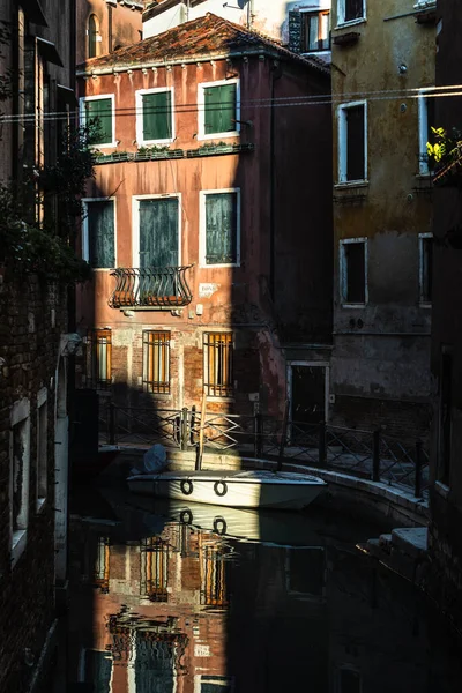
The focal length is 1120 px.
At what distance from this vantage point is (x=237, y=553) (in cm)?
1761

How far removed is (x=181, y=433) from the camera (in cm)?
2348

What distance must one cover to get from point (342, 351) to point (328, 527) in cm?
492

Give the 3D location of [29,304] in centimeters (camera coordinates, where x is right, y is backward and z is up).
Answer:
(-160, -892, 33)

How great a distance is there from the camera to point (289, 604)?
14586 mm

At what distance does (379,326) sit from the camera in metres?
22.4

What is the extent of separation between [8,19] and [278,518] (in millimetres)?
12207

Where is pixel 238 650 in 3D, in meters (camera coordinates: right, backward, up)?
(0.08, -12.37, -3.35)

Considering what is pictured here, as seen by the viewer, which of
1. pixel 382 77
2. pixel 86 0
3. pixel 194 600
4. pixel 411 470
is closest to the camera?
pixel 194 600

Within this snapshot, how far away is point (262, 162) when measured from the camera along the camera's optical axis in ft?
80.7

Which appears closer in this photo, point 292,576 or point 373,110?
point 292,576

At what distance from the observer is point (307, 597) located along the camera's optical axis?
15.0 m

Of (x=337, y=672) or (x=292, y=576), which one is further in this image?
(x=292, y=576)

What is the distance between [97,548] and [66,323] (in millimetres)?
6090

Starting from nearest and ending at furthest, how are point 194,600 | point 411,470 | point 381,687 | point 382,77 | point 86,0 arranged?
point 381,687, point 194,600, point 411,470, point 382,77, point 86,0

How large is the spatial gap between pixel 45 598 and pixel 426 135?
44.9 feet

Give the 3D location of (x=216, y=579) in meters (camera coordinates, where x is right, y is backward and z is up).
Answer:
(-0.20, -15.95, -3.30)

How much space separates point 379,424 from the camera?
881 inches

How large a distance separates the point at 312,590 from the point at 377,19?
39.3 ft

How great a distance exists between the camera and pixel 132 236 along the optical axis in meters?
26.2

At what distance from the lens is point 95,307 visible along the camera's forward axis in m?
27.0

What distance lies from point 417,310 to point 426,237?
1419mm

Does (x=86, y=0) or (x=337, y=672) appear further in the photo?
(x=86, y=0)
